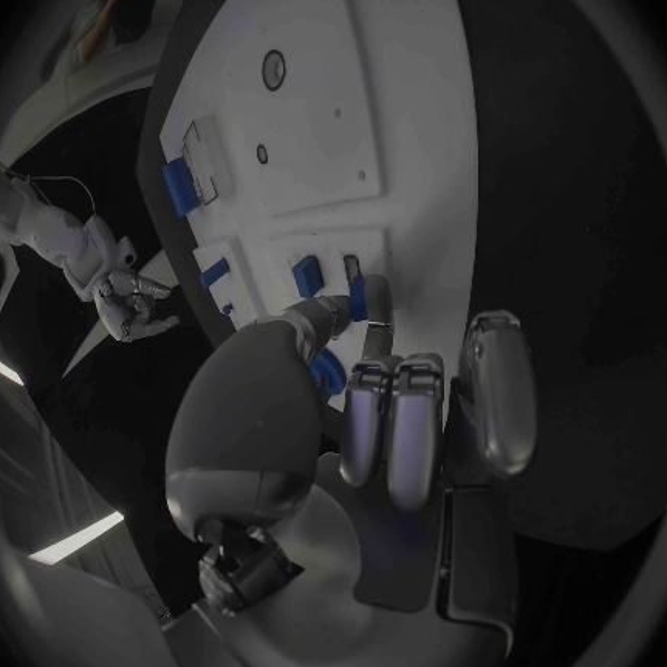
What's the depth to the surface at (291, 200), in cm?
13.7 cm.
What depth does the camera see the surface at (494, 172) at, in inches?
2.8 in.
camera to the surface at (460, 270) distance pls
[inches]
4.0 in.
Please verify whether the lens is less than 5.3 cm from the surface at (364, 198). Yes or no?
No.
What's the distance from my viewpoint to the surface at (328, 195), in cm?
11.9 cm.
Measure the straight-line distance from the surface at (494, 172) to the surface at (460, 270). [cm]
4.6 cm.
